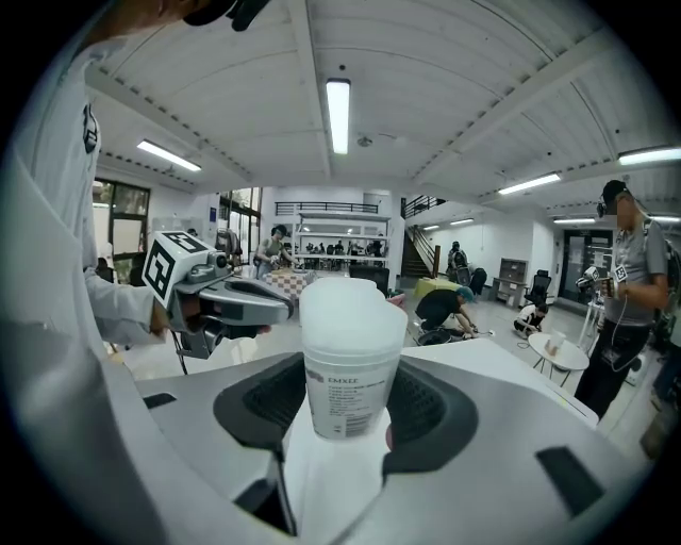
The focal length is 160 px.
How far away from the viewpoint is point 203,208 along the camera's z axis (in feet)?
13.68

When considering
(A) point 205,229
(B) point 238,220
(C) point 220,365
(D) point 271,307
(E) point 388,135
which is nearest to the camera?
(D) point 271,307

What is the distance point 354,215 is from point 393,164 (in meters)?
1.41

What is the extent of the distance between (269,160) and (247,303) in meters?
4.00

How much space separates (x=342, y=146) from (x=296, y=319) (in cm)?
286.2

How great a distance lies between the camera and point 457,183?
3219mm

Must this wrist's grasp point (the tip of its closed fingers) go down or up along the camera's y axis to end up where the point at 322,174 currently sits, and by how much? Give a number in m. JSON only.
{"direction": "up", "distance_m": 2.574}

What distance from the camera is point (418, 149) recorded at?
2281 millimetres

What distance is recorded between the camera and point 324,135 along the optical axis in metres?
1.90

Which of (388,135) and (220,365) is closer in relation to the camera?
(220,365)

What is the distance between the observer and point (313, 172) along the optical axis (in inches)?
140.59

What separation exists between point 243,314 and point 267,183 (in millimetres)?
4624

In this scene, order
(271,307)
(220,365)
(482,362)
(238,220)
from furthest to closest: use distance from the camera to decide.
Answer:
1. (238,220)
2. (220,365)
3. (482,362)
4. (271,307)

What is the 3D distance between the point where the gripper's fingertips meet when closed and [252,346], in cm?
234.9

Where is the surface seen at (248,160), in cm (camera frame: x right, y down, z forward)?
(-207.1, -251.9, 275.9)

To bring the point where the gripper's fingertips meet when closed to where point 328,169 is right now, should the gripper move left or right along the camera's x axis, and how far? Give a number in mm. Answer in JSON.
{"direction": "left", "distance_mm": 321}

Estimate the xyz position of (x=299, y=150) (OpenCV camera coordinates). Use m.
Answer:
(-0.854, -2.419, 2.593)

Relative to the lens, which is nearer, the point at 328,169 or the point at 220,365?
the point at 220,365

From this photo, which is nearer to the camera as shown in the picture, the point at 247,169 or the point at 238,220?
the point at 247,169

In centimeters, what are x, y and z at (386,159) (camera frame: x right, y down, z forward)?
(86.0, -235.1, 277.2)

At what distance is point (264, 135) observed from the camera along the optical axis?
2046 millimetres

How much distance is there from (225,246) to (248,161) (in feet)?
12.33

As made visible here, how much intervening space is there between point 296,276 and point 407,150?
2.93 meters

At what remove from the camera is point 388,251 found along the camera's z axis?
12.751ft

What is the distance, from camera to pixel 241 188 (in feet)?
12.08

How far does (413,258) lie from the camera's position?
18.433ft

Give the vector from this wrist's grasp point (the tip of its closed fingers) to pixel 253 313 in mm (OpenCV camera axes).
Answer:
(-92, -12, 56)
